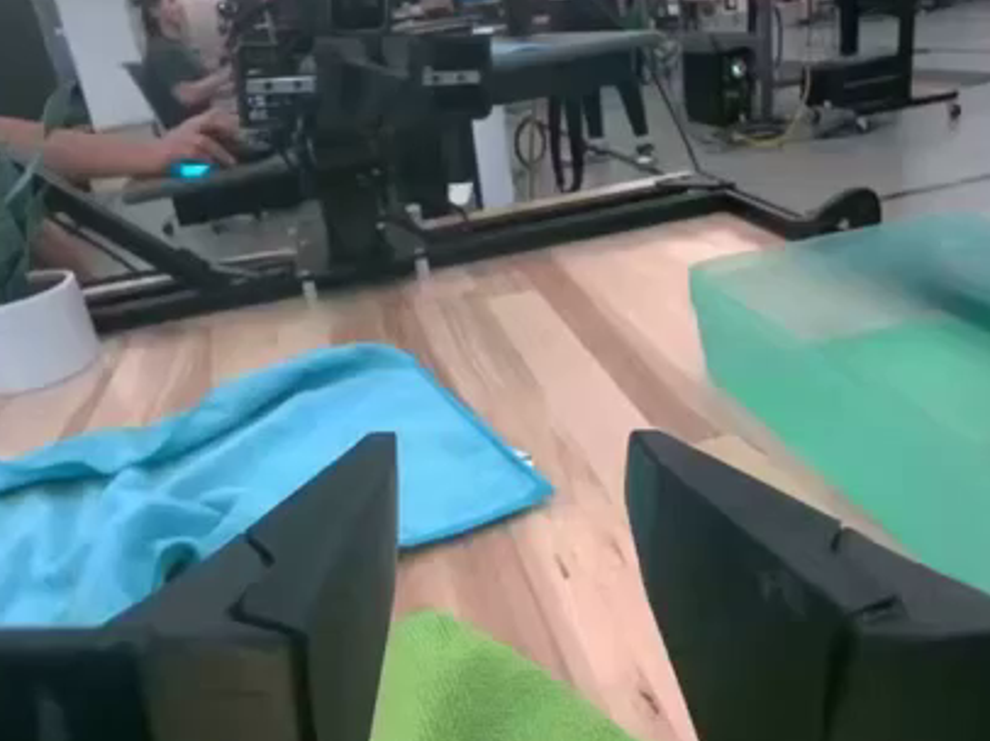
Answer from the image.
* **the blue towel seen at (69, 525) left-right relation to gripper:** left
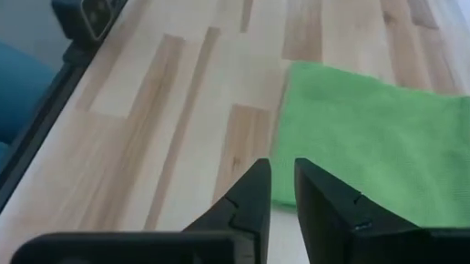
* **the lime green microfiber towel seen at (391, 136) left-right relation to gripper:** right
